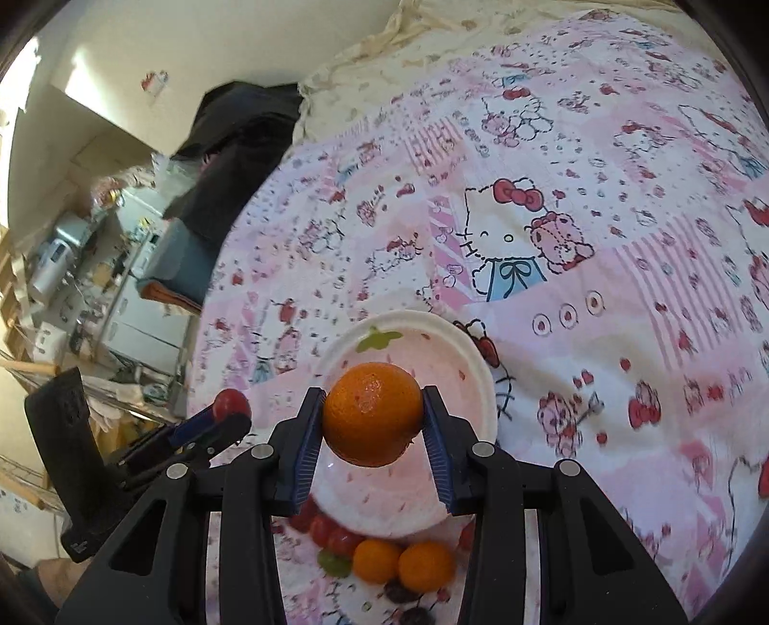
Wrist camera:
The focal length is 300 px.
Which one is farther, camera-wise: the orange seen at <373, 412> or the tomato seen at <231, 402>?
the tomato

